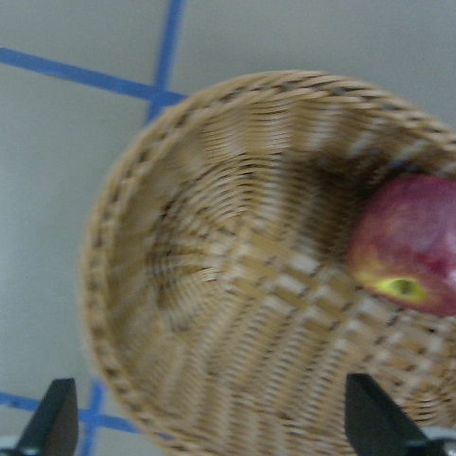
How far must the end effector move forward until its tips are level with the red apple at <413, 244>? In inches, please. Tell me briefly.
Approximately 4 inches.

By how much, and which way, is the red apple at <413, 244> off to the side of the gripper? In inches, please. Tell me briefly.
Approximately 5 inches to the right.

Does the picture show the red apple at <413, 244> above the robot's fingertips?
Yes.

